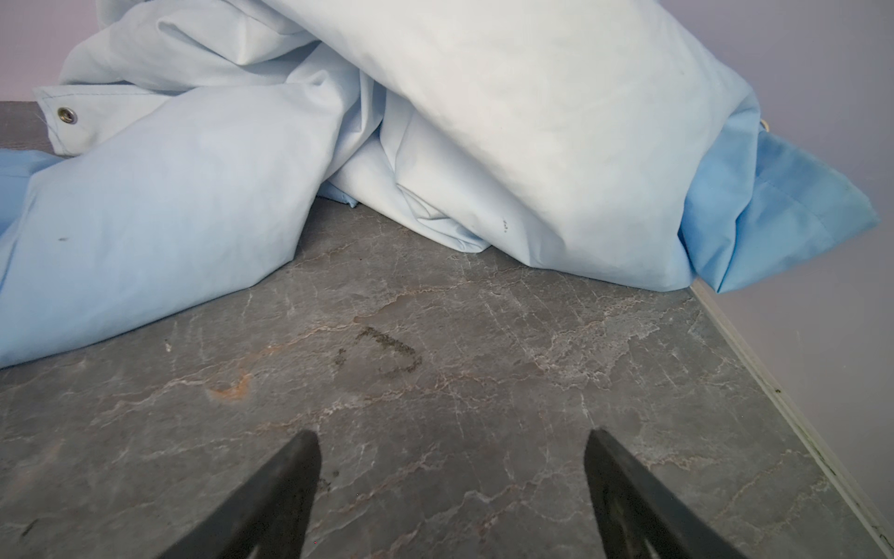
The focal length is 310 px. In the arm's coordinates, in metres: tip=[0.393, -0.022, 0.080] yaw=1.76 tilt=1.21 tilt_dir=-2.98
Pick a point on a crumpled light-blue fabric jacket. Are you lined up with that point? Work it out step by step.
Crumpled light-blue fabric jacket: pixel (483, 121)
Where the gripper would land if lowered straight down: (437, 492)
Error right in the picture ≈ 0.013 m
Error up in the picture ≈ 0.118 m
Picture right, in the arm's axes = (cos(yaw), sin(yaw)) = (cos(1.76), sin(1.76)) = (-0.188, 0.982)
Picture up, in the arm's axes = (-sin(yaw), cos(yaw)) = (-0.982, -0.188)
Move = error right × picture right + error up × picture up = 0.013 × (-0.188, 0.982) + 0.118 × (-0.982, -0.188) = (-0.118, -0.009) m
New position = tip + move = (0.393, -0.022) + (-0.118, -0.009) = (0.275, -0.031) m
Distance to move = √((-0.118)² + (-0.009)²) = 0.118 m
Lined up (within 0.02 m)? 0.118 ≥ 0.02, so no
